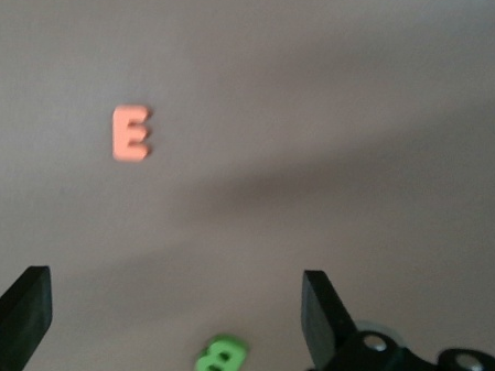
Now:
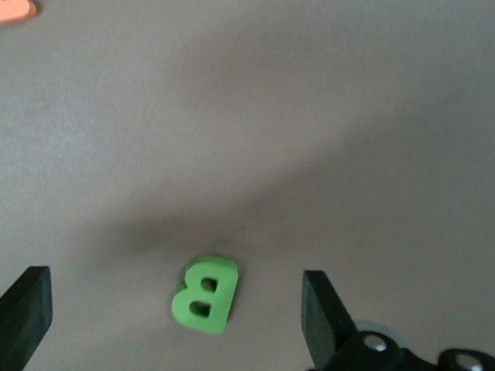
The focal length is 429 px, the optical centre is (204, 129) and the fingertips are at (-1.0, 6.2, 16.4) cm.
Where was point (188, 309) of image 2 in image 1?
[205, 369]
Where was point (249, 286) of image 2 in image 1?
[251, 361]
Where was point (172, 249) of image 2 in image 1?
[203, 327]
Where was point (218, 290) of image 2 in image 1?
[230, 361]
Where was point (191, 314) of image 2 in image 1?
out of view
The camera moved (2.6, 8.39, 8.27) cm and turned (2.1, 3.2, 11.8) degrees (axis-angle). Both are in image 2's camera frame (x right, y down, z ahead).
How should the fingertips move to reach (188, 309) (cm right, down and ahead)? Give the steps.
Same point in image 1: (205, 369)
Lens distortion: small
Corrected for the turn = (205, 369) rotated by (-2.1, -3.2, -11.8) degrees = (233, 387)
Shift in y = 387 − 309 = 78 px
Pixels from centre = 387 − 129 = 258 px
Depth = (focal length × move down − pixels from centre × move ahead) / shift = (429 × 8.39 − 258 × 8.27) / 78 = (3599.31 − 2133.66) / 78 = 1465.65 / 78 = 18.8 cm
Right of the camera = (x − centre x) × depth / focal length = (188 − 204) × 18.8 / 429 = -0.7 cm
Down from the camera = (y − centre y) × depth / focal length = (309 − 129) × 18.8 / 429 = 7.9 cm
From the fingertips = (right, down, depth) − fingertips = (-0.7, 7.9, 18.8) − (-1.0, 6.2, 16.4) = (0.3, 1.7, 2.4) cm
Would closing now pinch that exact spot? no
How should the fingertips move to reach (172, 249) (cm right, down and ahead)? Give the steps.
Same point in image 1: (203, 327)
Lens distortion: small
Corrected for the turn = (203, 327) rotated by (-2.1, -3.2, -11.8) degrees = (222, 345)
Shift in y = 345 − 249 = 96 px
Pixels from centre = 345 − 129 = 216 px
Depth = (focal length × move down − pixels from centre × move ahead) / shift = (429 × 8.39 − 216 × 8.27) / 96 = (3599.31 − 1786.32) / 96 = 1812.99 / 96 = 18.9 cm
Right of the camera = (x − centre x) × depth / focal length = (172 − 204) × 18.9 / 429 = -1.4 cm
Down from the camera = (y − centre y) × depth / focal length = (249 − 129) × 18.9 / 429 = 5.3 cm
From the fingertips = (right, down, depth) − fingertips = (-1.4, 5.3, 18.9) − (-1.0, 6.2, 16.4) = (-0.4, -0.9, 2.5) cm
Would closing now pinch that exact spot? no
